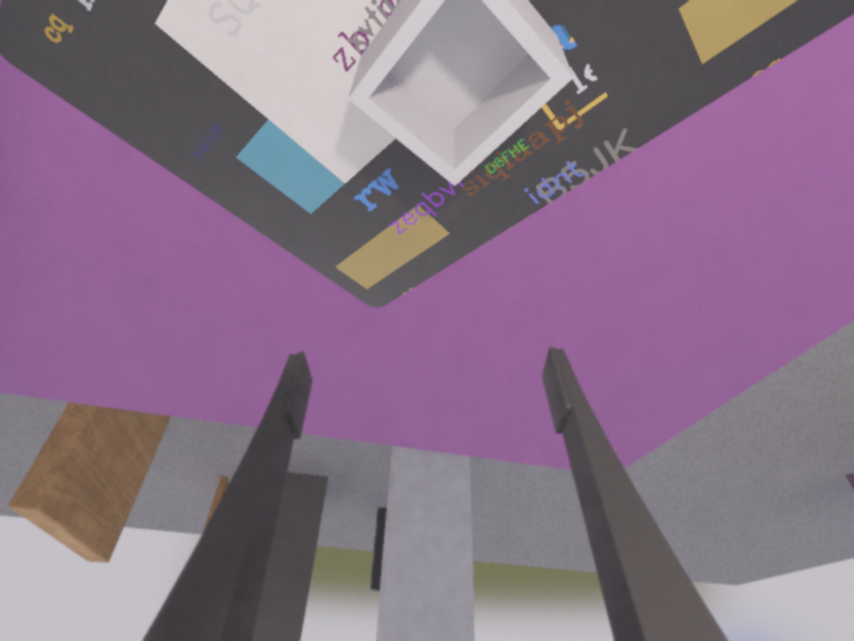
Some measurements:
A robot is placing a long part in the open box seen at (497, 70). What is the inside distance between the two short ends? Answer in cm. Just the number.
7.5
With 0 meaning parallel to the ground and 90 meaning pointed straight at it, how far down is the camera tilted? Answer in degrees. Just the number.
39
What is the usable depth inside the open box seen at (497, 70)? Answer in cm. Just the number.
5.1
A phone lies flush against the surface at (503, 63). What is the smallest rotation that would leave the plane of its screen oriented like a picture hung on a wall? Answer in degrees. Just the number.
90
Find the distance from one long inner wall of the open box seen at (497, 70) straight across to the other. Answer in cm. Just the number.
6.8
